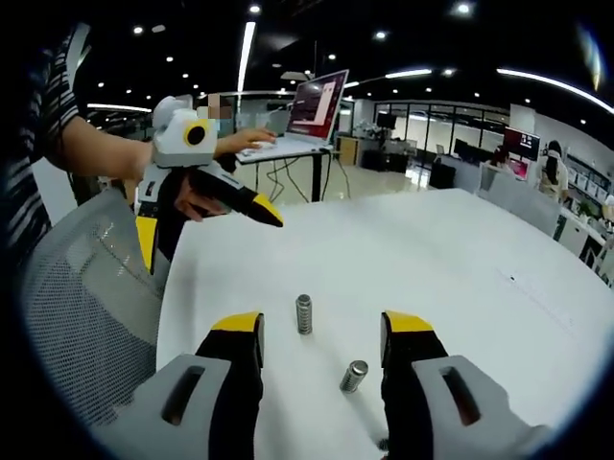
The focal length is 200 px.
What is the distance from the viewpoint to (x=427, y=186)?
13.010ft

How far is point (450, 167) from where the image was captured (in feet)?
11.963

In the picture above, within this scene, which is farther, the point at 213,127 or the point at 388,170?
the point at 388,170

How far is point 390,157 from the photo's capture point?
4668mm

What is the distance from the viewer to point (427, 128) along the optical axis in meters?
4.475

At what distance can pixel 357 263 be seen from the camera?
0.333m

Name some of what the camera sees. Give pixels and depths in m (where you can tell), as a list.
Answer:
- mesh chair (85, 308)
- sprung pin (303, 313): 0.191 m
- smooth-looking pin (354, 376): 0.124 m

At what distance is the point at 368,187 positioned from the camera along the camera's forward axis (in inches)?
140.04

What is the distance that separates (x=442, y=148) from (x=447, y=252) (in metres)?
5.229

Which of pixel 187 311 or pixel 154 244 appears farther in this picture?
pixel 187 311

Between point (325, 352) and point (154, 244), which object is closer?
point (154, 244)

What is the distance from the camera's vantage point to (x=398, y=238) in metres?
0.410

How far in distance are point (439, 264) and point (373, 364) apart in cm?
24.5

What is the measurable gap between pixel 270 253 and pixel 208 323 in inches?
6.72

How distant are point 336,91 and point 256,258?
501mm

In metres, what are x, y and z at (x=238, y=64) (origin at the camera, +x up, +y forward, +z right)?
(3.872, 3.395, -1.792)

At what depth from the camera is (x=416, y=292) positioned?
264 mm

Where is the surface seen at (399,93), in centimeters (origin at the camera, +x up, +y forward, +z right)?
(397.6, 464.6, 251.2)
